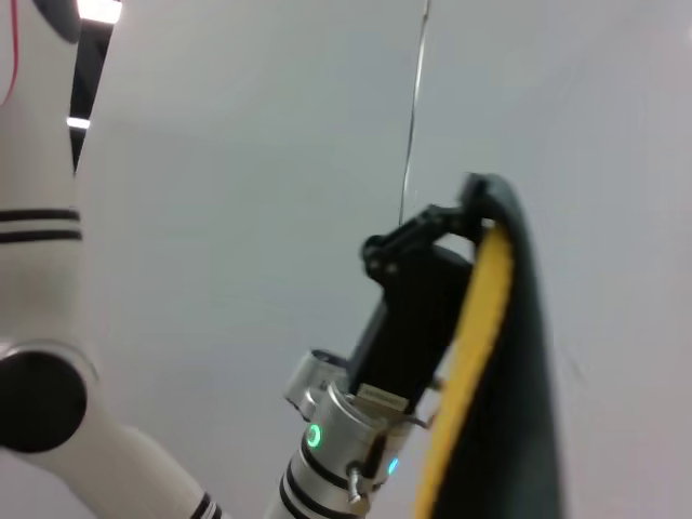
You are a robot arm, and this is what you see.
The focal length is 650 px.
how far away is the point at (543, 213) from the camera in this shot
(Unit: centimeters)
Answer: About 85.8 centimeters
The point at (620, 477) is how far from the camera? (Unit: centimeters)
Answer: About 79.9 centimeters
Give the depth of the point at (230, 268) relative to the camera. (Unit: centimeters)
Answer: About 80.6 centimeters
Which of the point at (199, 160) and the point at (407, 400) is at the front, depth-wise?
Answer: The point at (407, 400)
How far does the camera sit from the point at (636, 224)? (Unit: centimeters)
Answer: About 86.5 centimeters
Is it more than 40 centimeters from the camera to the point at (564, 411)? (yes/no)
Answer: Yes
